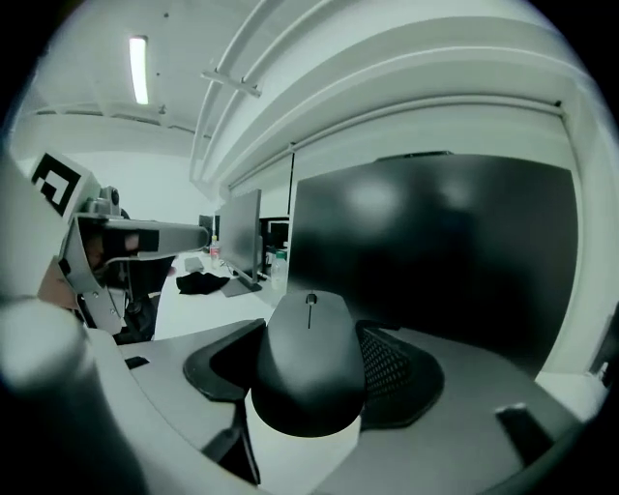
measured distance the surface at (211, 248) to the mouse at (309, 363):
104 cm
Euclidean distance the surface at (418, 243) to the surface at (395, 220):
5 cm
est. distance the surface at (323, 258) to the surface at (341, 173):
17 cm
